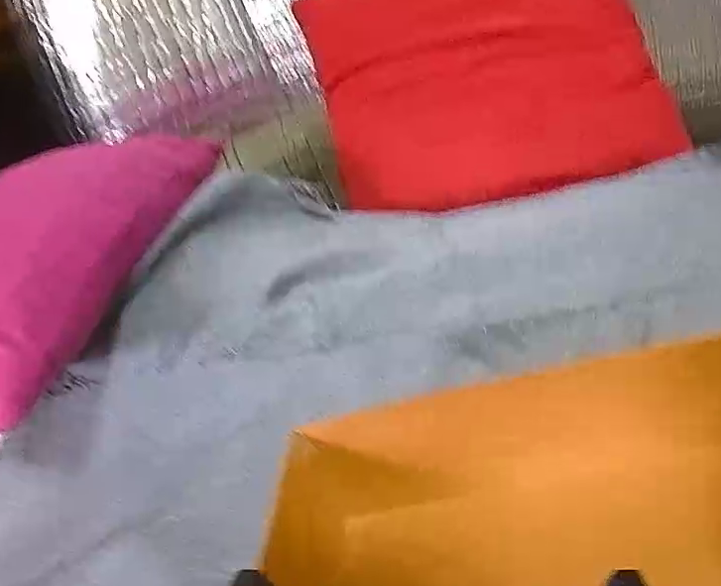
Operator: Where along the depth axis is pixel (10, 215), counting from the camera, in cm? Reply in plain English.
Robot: Looking through the camera, pixel (10, 215) is about 45.0 centimeters away.
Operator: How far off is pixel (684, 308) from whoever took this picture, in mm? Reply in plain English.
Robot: In this image, the depth of pixel (684, 308) is roughly 329 millimeters.
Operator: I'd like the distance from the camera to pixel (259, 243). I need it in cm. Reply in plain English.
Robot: Measured from the camera, pixel (259, 243) is 51.9 centimeters away.
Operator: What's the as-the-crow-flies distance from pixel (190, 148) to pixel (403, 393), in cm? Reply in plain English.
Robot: The estimated distance from pixel (403, 393) to pixel (190, 148) is 37.9 centimeters.
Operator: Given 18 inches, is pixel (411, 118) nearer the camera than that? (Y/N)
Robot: N.
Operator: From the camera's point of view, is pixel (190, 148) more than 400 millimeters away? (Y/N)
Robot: Y.
